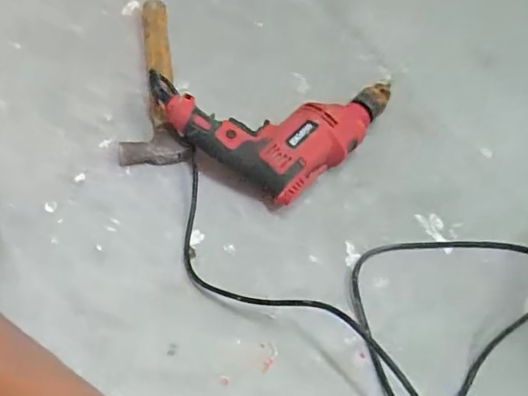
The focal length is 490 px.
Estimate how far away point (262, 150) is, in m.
0.628
